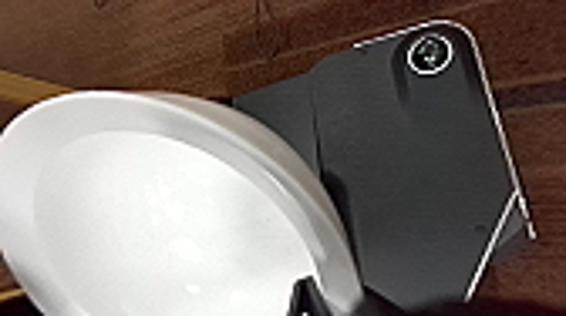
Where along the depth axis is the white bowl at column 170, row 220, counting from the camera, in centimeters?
15.7 cm

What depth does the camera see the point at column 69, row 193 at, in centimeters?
15.4 cm

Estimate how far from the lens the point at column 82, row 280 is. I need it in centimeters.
17.0 cm

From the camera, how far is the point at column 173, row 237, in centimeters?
16.0 cm

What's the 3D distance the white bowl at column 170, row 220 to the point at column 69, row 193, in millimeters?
52 mm

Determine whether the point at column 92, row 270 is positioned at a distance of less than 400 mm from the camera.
yep

